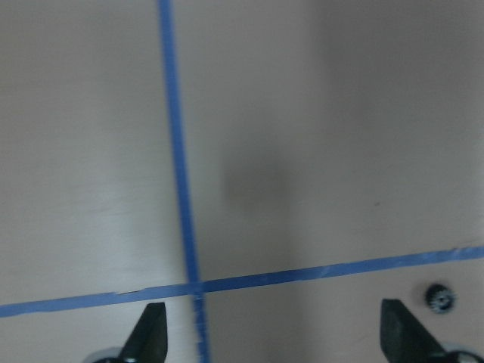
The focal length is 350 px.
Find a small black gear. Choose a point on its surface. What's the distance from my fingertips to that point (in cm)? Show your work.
Where the fingertips would meet: at (271, 308), depth ≈ 16.0 cm
Small black gear: at (441, 298), depth ≈ 28.8 cm
Ahead = object depth − fingertip depth = 28.8 − 16.0 = 12.8 cm
Right of the fingertips ≈ 15.0 cm
Down from the fingertips ≈ 3.8 cm
Distance = √(ahead² + right² + down²) = √(12.8² + 15.0² + 3.8²) = 20.1 cm
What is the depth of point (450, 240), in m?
0.285
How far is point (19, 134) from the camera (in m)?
0.266
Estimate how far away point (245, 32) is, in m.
0.261
